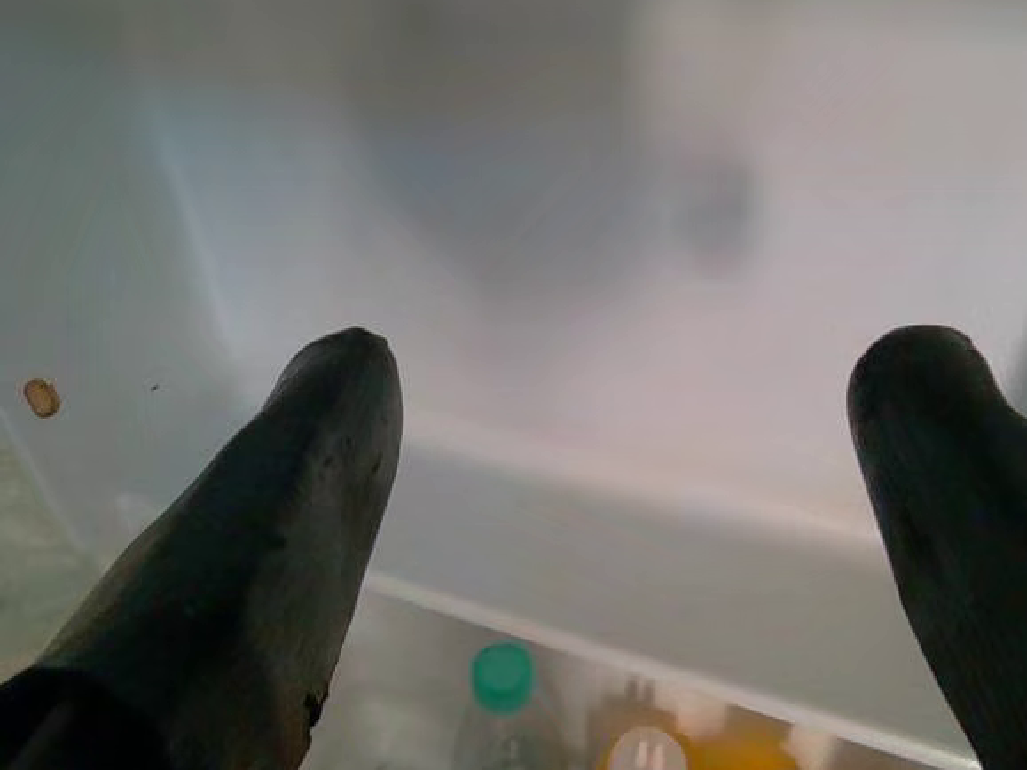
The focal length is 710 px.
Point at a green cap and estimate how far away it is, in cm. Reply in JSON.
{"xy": [502, 666], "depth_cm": 31.7}
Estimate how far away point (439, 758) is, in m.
0.398
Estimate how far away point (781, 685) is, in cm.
17.9
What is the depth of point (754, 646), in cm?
18.8
